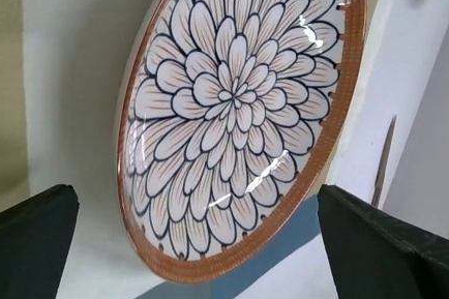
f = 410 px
I need to move sideways to line up with the plate at [240, 77], and the move is 2.2 cm to the right.
The along-axis distance from the fingertips to the plate at [240, 77] works out to 9.5 cm.
